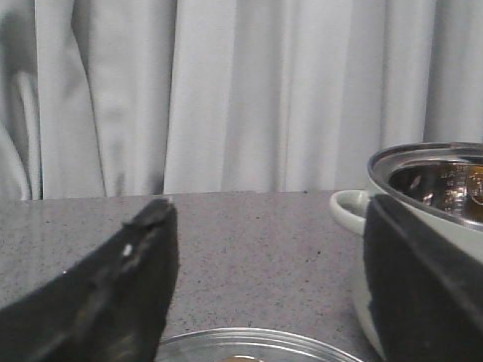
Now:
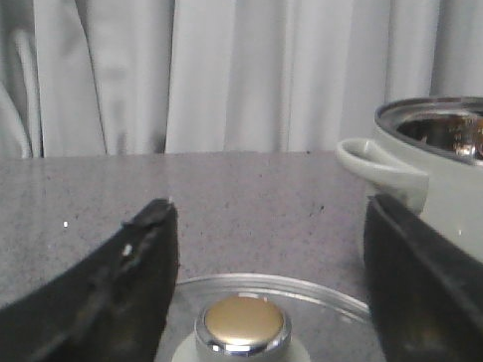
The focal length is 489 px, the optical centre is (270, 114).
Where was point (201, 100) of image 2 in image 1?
[199, 141]
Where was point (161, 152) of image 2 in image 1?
[159, 192]
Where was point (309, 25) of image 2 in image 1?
[305, 67]
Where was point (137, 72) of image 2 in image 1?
[137, 113]
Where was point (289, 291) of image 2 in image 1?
[285, 346]
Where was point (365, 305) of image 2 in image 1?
[361, 361]
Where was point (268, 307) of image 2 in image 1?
out of view
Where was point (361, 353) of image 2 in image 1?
out of view
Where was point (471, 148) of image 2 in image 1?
[463, 194]
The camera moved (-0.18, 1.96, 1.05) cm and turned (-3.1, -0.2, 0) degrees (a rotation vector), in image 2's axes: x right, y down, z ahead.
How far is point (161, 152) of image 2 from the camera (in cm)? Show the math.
Match in image 1: (159, 192)
Lens distortion: small
Corrected for the turn = (159, 192) rotated by (3.1, 0.2, 0) degrees = (162, 165)
Parallax in y = 165 − 152 = 13 px
Pixels from centre = 165 − 114 = 51 px
Depth = (focal length × move down − pixels from centre × move ahead) / parallax = (489 × 1.96 − 51 × 1.05) / 13 = (958.44 − 53.55) / 13 = 904.89 / 13 = 69.6 cm
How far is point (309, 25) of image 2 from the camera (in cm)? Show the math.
Match in image 1: (305, 67)
Lens distortion: small
Corrected for the turn = (305, 67) rotated by (3.1, 0.2, 0) degrees = (307, 40)
Parallax in y = 40 − 25 = 15 px
Pixels from centre = 40 − 114 = -74 px
Depth = (focal length × move down − pixels from centre × move ahead) / parallax = (489 × 1.96 − (-74) × 1.05) / 15 = (958.44 − (-77.7)) / 15 = 1036.14 / 15 = 69.1 cm
